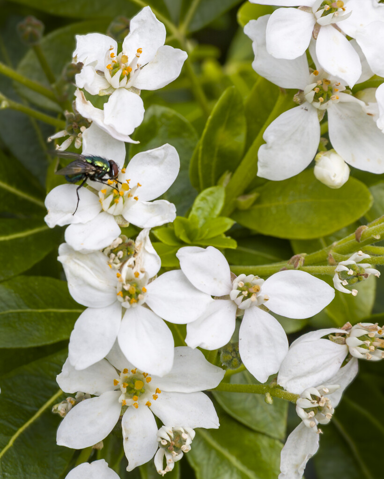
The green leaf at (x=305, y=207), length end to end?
2.5 cm
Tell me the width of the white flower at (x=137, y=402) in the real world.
2.4 cm
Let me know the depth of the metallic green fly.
11.7 cm
